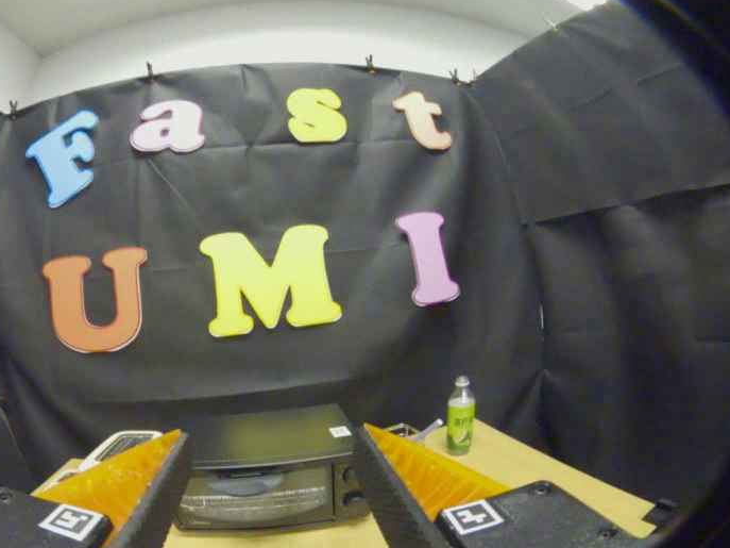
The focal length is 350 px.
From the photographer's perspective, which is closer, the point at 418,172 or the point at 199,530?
the point at 199,530

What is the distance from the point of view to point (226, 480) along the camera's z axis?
37.0 centimetres

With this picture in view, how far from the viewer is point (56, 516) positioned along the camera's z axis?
0.120 ft

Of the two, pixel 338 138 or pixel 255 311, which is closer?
pixel 255 311

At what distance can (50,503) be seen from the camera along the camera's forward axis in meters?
0.040

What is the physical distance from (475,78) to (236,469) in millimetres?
1709

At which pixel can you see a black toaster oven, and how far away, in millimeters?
(269, 468), 395 millimeters

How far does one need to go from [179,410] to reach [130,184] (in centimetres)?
73.5

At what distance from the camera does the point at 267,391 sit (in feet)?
2.573

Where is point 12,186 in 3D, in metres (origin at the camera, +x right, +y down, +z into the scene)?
(-1.052, -0.373, 0.631)

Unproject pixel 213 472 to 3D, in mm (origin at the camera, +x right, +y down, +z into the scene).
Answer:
(-192, 315, 371)

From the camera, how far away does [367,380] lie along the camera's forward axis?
2.893ft

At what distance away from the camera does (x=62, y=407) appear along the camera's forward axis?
576mm

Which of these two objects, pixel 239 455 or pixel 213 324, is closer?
pixel 239 455

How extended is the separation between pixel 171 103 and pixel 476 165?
107.7 centimetres

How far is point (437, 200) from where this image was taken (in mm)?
1094

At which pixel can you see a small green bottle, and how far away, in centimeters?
(461, 416), 66.8 centimeters

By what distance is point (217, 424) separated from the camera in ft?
1.774

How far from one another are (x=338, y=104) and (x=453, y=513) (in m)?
1.294
